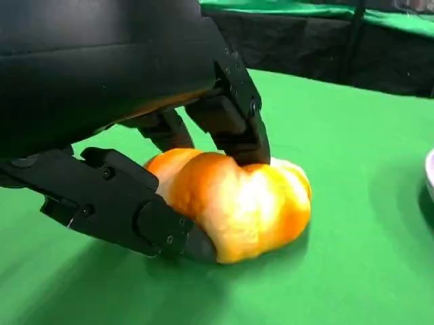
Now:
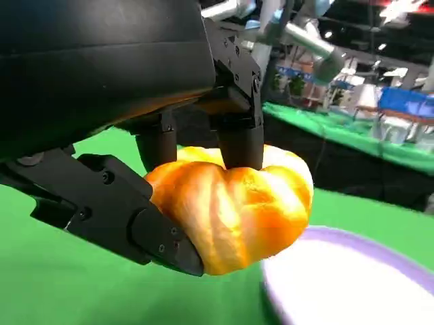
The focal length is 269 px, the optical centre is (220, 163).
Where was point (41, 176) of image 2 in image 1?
on the gripper
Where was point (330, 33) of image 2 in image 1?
out of view
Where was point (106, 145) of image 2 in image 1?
hidden
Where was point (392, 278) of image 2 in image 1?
out of view
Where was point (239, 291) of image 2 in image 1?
[394, 213]
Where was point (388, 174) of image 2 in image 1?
out of view
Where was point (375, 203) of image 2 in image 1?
out of view
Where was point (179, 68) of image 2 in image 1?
on the gripper
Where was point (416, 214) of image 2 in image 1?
out of view
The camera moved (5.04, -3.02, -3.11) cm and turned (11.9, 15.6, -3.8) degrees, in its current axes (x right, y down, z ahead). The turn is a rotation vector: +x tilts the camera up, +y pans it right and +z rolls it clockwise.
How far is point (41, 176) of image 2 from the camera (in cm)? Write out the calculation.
Match in image 1: it moves with the camera, so can't triangulate
Depth ≈ 6.8 cm
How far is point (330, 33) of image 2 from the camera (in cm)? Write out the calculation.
Match in image 1: out of view, so can't triangulate
Depth ≈ 526.8 cm
